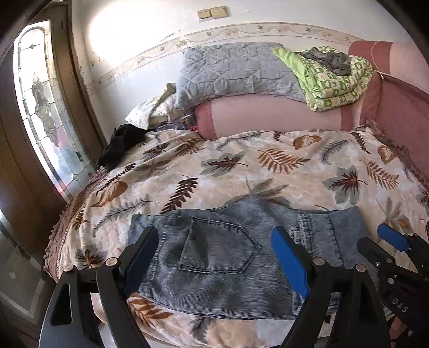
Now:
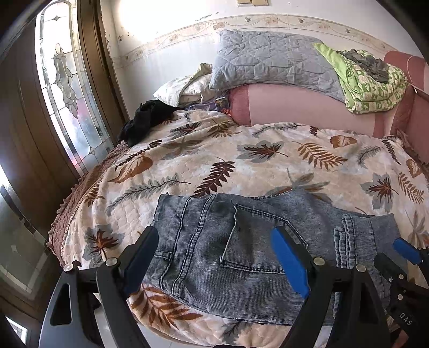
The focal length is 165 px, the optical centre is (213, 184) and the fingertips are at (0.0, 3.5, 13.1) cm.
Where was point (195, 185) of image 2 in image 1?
[163, 203]
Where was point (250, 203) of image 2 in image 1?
[205, 215]
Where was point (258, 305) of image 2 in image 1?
[212, 300]
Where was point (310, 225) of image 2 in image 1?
[263, 228]
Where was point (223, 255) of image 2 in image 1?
[181, 260]
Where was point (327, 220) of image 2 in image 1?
[282, 222]
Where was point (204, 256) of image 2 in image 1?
[166, 262]
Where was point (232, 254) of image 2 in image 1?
[188, 259]
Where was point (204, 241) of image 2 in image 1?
[165, 250]
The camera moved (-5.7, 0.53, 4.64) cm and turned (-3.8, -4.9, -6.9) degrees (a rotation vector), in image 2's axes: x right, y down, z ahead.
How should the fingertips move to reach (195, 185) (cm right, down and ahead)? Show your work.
In image 1: (163, 203)
Lens distortion: too large to triangulate
Depth ≈ 39.2 cm
Right of the camera = (x − centre x) × depth / focal length = (195 − 213) × 39.2 / 165 = -4.3 cm
Down from the camera = (y − centre y) × depth / focal length = (185 − 184) × 39.2 / 165 = 0.2 cm
From the fingertips = (right, down, depth) − fingertips = (-4.3, 0.2, 39.2) − (0.0, 3.5, 13.1) = (-4.3, -3.3, 26.1) cm
Is that point where the fingertips would close? no
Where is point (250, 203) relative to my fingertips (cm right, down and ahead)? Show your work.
In image 1: (205, 215)
Lens distortion: small
Corrected for the turn = (205, 215) rotated by (3.8, 4.9, 6.9) degrees = (216, 203)
Parallax in x = 216 − 250 = -34 px
Pixels from centre = 216 − 213 = 3 px
Depth = (focal length × move right − pixels from centre × move ahead) / parallax = (165 × (-5.7) − 3 × 4.64) / (-34) = (-940.5 − 13.92) / (-34) = -954.42 / (-34) = 28.1 cm
Right of the camera = (x − centre x) × depth / focal length = (250 − 213) × 28.1 / 165 = 6.3 cm
Down from the camera = (y − centre y) × depth / focal length = (203 − 184) × 28.1 / 165 = 3.2 cm
From the fingertips = (right, down, depth) − fingertips = (6.3, 3.2, 28.1) − (0.0, 3.5, 13.1) = (6.3, -0.3, 15.0) cm
Is that point where the fingertips would close? no
